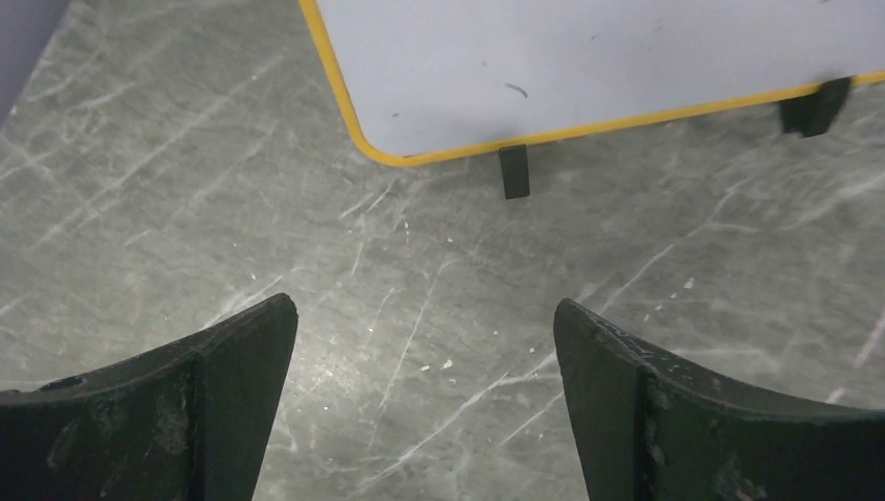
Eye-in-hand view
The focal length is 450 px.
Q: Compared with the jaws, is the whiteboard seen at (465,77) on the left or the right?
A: Right.
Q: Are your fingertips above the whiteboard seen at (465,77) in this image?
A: No.
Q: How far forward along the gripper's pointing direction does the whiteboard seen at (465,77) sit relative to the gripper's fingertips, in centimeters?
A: ~10.3 cm.
